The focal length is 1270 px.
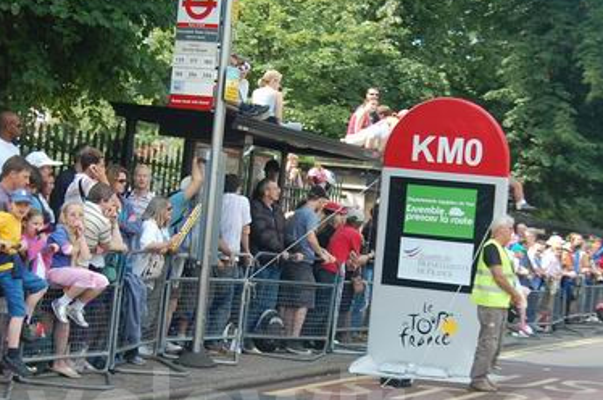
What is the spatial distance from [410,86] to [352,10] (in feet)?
8.40

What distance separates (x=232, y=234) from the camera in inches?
563

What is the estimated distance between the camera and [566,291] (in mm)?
25773

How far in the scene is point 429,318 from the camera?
13333 mm

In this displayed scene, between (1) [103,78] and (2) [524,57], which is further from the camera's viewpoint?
(2) [524,57]

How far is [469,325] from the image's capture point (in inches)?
519

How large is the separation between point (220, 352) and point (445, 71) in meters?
23.0

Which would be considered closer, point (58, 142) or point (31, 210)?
point (31, 210)

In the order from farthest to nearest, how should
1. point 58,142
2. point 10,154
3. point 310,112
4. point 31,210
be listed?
1. point 310,112
2. point 58,142
3. point 10,154
4. point 31,210

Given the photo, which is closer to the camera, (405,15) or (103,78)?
(103,78)

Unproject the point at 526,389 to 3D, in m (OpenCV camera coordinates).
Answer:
(2.48, 2.09, 13.88)

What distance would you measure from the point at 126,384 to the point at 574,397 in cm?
505

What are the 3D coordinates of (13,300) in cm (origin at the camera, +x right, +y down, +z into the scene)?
(-227, 80, 1000)

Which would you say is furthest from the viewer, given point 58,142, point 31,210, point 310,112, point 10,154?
point 310,112

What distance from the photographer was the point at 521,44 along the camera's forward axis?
3332 centimetres

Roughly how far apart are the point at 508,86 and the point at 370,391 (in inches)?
868

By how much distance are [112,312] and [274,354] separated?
3.77 m

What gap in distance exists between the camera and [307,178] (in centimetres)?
1976

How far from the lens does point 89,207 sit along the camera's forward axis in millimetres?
11176

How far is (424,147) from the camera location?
1351 cm

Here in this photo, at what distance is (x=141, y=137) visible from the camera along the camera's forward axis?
16.2 m

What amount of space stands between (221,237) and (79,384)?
12.9 ft

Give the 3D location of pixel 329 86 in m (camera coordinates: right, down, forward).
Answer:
(0.73, -2.93, 32.82)
